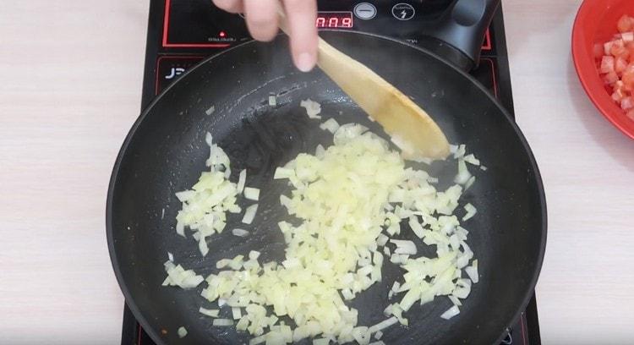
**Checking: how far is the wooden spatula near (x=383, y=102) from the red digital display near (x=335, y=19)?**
approx 9.0 centimetres

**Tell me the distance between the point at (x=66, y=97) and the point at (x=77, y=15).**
Around 6.6 centimetres, point to point.

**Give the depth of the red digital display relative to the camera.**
Depth: 67.6 centimetres.

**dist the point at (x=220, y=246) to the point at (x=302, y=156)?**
roughly 8.3 centimetres

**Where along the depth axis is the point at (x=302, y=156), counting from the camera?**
I'd estimate 64.7 centimetres.

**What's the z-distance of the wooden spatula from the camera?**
Somewhere near 61.8 centimetres.

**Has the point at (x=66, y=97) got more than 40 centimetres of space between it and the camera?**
yes

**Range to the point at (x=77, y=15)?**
Somewhere near 68.3 centimetres.

